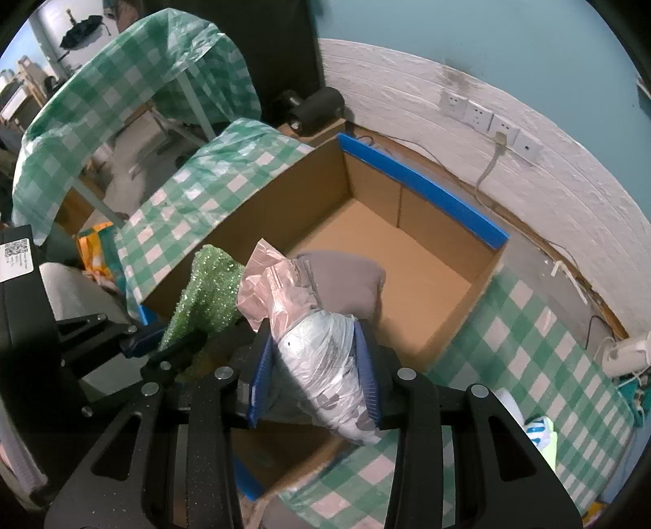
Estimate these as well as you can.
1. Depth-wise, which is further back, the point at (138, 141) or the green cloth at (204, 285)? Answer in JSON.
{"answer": "point at (138, 141)"}
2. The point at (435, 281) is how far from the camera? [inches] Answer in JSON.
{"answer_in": 11}
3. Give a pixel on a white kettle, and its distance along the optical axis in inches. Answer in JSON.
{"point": null, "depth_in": null}
